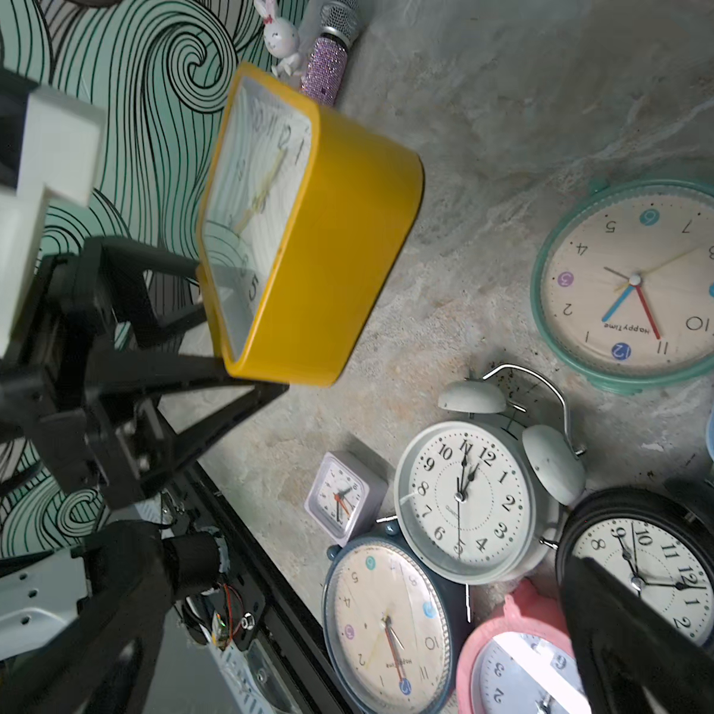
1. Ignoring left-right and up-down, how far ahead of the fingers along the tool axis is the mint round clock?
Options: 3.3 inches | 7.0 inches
7.0 inches
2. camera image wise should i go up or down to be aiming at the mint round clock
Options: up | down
up
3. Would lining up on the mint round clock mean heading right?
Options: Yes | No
Yes
